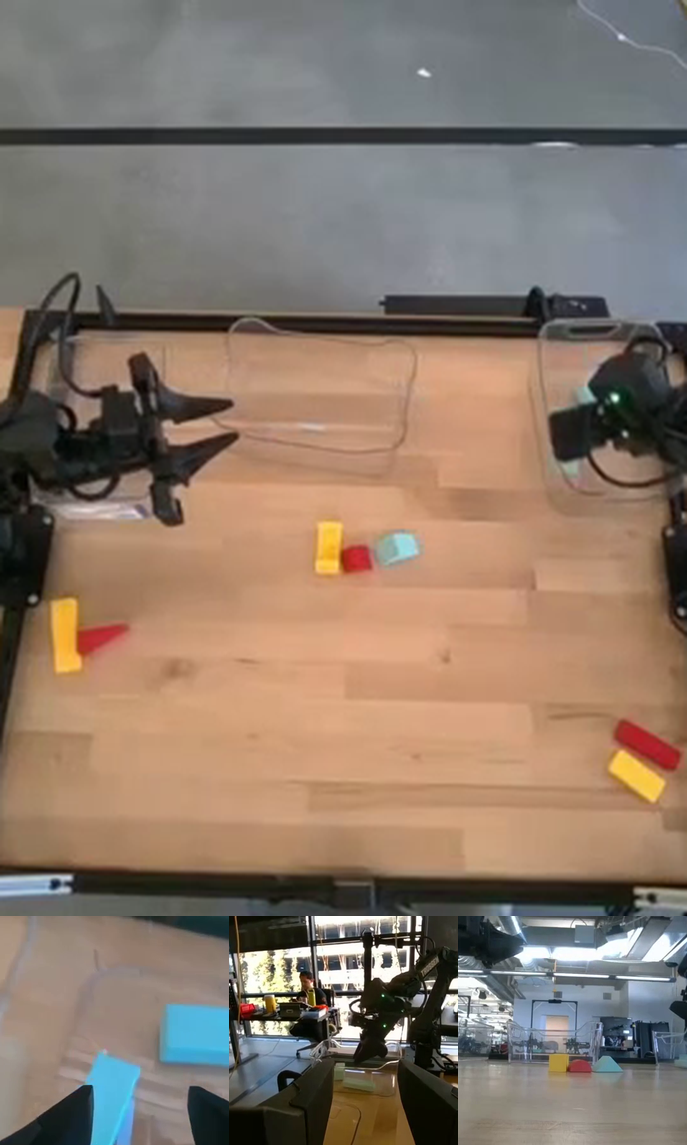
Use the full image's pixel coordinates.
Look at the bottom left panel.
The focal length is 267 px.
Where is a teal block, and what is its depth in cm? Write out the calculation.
Location: (213, 1034)
Endpoints: (213, 1065), (216, 1006)
Apparent size = √((216 - 213)² + (1065 - 1006)²) = 59 px
Real size ≈ 3.9 cm
Depth = focal length × real size / apparent size = 267 × 3.9 / 59 = 17.6 cm
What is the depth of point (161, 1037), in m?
0.185
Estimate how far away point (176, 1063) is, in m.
0.187
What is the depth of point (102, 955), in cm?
21.9
